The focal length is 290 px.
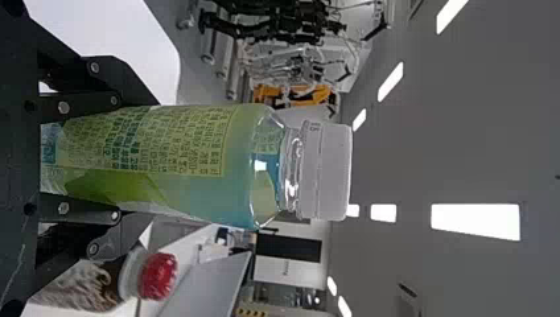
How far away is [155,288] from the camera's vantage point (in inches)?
8.99

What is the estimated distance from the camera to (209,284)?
911 millimetres

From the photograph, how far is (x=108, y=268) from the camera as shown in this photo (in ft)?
0.720

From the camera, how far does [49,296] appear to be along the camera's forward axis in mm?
217

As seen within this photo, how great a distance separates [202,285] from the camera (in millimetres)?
920

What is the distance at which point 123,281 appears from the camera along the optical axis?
22.4cm

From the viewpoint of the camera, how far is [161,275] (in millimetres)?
233

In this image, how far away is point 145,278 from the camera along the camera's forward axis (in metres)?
0.228

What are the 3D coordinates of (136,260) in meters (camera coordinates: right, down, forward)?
(-0.118, 0.085, 0.234)

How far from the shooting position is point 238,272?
93.1 centimetres
